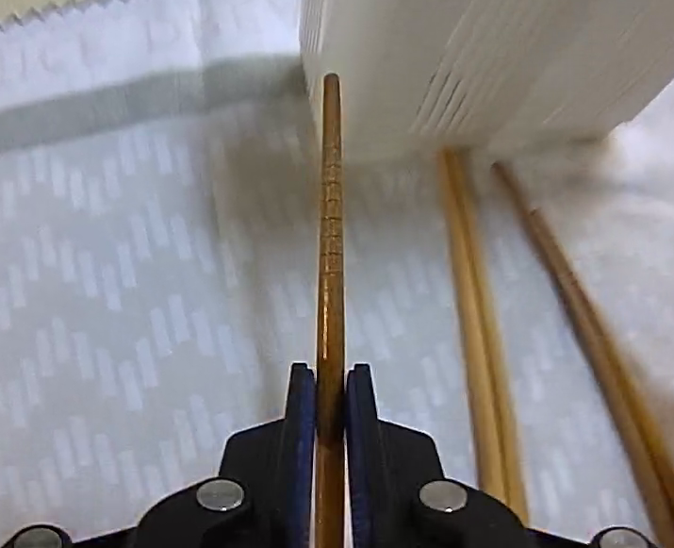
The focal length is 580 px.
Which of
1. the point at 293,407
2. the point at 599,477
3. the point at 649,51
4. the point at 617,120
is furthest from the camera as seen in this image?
the point at 617,120

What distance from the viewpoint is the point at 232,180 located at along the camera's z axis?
20.3cm

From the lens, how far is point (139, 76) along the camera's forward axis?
21.2 cm

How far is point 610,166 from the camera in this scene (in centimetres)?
22.4

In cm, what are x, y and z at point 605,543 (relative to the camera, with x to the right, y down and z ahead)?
(3.7, 3.8, 6.8)

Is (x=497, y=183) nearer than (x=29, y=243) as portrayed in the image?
No

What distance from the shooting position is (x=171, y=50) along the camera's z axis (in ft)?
0.713

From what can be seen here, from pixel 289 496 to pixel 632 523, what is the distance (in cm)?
16.2

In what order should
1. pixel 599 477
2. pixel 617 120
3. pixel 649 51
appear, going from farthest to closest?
pixel 617 120 → pixel 599 477 → pixel 649 51

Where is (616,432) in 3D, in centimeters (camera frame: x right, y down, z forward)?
(10.2, 5.9, 19.0)

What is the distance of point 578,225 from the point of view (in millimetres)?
213

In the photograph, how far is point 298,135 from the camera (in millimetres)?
211

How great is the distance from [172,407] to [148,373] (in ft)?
0.045

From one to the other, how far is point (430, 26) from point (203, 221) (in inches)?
4.03

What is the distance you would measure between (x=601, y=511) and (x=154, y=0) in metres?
0.273

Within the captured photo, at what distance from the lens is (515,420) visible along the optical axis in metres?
0.186

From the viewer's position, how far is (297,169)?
20.7 centimetres

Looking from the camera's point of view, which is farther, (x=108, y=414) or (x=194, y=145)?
(x=194, y=145)

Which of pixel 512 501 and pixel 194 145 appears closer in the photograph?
pixel 512 501

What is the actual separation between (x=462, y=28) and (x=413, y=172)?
0.251 feet

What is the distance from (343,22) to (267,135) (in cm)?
7.8

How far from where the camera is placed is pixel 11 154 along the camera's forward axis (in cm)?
19.6

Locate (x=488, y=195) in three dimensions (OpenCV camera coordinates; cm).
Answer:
(5.7, -2.9, 21.3)
